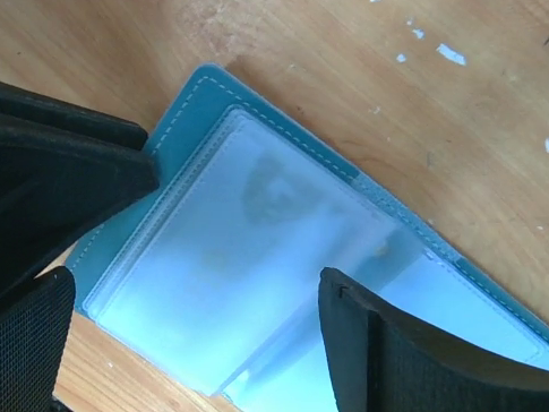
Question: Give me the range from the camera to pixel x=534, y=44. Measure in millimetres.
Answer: 141 millimetres

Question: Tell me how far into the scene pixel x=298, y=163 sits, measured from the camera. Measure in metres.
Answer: 0.146 metres

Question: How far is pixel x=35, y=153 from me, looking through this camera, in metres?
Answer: 0.112 metres

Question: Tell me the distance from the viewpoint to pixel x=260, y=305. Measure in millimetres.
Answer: 166 millimetres

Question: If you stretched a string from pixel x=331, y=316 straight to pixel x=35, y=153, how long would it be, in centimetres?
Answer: 8.8 centimetres

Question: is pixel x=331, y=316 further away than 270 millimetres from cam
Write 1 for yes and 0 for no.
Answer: 0

